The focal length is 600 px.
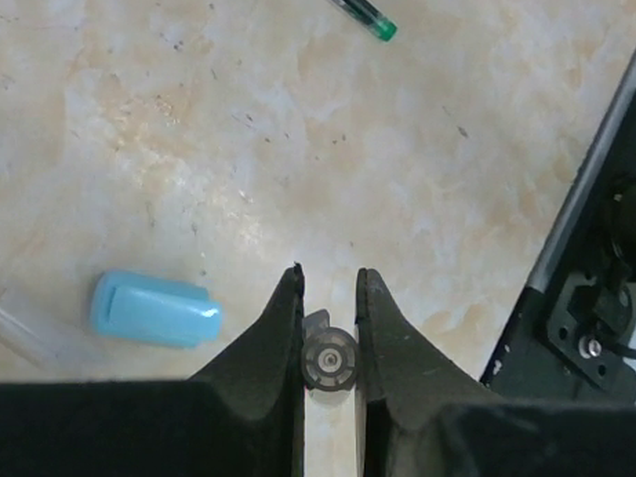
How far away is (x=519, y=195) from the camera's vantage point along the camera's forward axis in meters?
0.34

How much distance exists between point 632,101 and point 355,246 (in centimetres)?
23.9

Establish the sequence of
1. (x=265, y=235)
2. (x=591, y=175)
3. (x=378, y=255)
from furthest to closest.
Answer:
(x=591, y=175) → (x=378, y=255) → (x=265, y=235)

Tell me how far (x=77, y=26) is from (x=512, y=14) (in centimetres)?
24.0

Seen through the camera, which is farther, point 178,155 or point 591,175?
point 591,175

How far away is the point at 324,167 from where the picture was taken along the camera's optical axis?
0.901 feet

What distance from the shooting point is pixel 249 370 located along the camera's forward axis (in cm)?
8.7

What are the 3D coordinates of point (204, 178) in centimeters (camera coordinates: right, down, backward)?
(-4.7, -2.5, -24.7)

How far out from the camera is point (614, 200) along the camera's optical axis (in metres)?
0.35

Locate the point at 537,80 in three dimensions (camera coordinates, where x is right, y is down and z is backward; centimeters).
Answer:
(13.1, -9.4, -34.6)

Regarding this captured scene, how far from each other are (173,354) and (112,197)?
66mm

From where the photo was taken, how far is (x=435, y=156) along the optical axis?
30.6 centimetres

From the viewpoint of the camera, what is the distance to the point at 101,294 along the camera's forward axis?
0.710 feet

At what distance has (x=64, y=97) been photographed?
0.726ft

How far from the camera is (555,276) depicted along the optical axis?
34.4 centimetres

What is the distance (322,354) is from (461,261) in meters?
0.21

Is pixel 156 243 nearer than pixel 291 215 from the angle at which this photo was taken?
Yes

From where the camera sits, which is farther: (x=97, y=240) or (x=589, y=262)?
(x=589, y=262)

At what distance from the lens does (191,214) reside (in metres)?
0.24

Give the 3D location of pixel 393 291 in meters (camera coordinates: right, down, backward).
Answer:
(0.037, 0.025, -0.292)

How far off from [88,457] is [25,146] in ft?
0.69

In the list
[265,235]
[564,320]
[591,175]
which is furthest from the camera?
[591,175]

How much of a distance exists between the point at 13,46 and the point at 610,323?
340 millimetres
